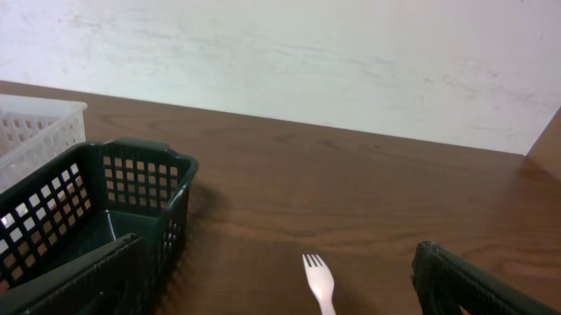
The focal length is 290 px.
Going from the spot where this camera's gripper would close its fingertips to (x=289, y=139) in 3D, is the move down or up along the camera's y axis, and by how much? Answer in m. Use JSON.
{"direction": "up", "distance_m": 0.067}

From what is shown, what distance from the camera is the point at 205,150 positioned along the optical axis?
0.475 m

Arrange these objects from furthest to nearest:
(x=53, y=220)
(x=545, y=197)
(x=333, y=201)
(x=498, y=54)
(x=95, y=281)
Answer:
(x=498, y=54) → (x=545, y=197) → (x=333, y=201) → (x=53, y=220) → (x=95, y=281)

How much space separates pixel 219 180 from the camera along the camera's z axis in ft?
1.331

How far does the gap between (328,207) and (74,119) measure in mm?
332

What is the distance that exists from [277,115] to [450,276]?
21.43 inches

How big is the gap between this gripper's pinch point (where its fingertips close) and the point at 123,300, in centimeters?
4.8

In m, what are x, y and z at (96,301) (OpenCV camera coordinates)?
(-0.047, 0.038, 0.073)

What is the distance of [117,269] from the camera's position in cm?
8.1

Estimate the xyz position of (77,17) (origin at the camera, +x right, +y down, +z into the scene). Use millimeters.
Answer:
(-369, -255, 519)

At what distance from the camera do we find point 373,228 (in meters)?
0.362

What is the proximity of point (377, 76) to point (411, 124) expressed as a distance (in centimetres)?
13.6

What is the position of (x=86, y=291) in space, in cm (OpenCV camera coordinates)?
(-4.6, 3.3, 6.8)

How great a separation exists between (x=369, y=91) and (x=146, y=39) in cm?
44.1

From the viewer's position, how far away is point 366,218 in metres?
0.377

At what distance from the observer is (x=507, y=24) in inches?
19.53

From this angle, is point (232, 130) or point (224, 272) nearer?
point (224, 272)

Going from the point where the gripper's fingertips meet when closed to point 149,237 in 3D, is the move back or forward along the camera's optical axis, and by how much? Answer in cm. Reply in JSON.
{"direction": "forward", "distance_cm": 11.7}

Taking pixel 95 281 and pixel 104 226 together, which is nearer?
pixel 95 281

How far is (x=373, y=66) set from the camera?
0.543 m

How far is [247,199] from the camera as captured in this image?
1.245 feet

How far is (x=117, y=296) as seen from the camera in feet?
0.267

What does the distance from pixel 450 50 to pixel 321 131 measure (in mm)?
282

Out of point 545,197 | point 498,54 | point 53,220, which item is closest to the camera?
point 53,220

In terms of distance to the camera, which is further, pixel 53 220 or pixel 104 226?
pixel 104 226

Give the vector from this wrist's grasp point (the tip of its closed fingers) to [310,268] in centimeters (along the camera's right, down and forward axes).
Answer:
(3.4, 7.9, 19.4)

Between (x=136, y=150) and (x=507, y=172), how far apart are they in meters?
0.649
